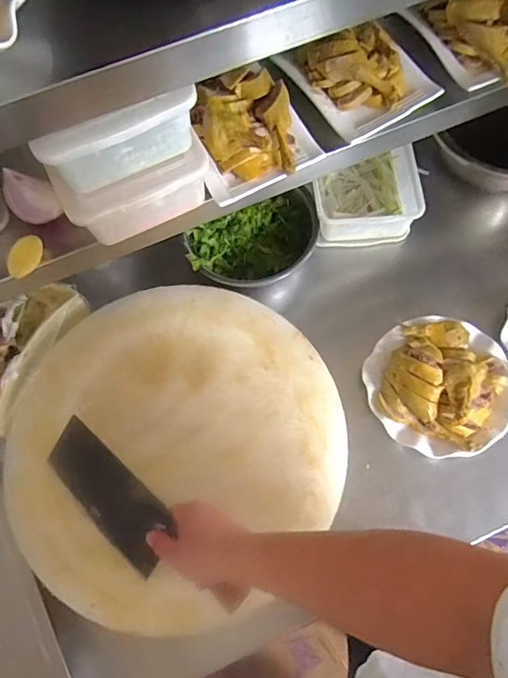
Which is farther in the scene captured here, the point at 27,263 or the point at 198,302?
the point at 198,302

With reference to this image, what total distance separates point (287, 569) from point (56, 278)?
59.4 centimetres

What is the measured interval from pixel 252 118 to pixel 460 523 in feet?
1.979

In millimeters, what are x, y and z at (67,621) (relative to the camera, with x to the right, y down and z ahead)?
(-254, 385, 649)

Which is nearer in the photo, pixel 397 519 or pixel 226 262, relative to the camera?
pixel 397 519

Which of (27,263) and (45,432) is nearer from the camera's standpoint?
(27,263)

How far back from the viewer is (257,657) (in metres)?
1.321

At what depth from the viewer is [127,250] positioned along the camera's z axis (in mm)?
805

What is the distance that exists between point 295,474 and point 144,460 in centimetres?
20.7

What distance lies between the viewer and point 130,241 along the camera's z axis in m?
0.800

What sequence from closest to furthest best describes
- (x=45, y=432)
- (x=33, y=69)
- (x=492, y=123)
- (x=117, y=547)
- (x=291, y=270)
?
(x=33, y=69) < (x=117, y=547) < (x=45, y=432) < (x=291, y=270) < (x=492, y=123)

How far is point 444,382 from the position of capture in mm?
678

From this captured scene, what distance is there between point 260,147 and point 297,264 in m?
0.245

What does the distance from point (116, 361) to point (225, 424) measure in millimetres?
190

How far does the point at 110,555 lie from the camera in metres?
0.618

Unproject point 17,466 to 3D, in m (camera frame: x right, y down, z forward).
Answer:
(-0.323, 0.173, 0.649)

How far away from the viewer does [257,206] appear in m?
0.820

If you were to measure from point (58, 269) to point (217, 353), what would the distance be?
310 mm

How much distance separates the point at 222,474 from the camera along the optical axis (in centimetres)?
64.3

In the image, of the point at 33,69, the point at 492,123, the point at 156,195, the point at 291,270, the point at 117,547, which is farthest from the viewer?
the point at 492,123

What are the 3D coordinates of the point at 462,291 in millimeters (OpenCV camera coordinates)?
(378, -86, 866)

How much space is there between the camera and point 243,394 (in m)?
0.679

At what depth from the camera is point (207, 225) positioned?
0.807 metres
